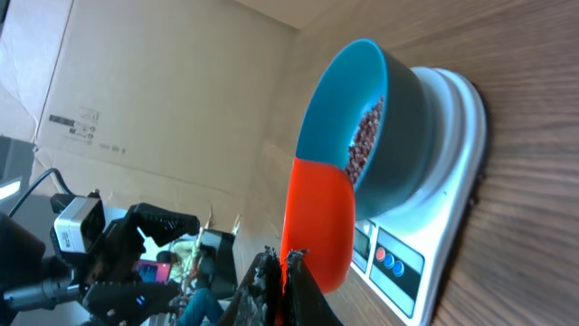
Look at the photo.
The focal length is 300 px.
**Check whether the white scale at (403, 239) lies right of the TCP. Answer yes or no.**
Yes.

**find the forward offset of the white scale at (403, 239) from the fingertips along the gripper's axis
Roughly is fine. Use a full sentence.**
In the gripper's forward direction, the gap from the tips to the white scale at (403, 239) measures 14 cm.

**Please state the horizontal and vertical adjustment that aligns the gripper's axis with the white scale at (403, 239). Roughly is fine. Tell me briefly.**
You'd move 10 cm to the right and 10 cm down.

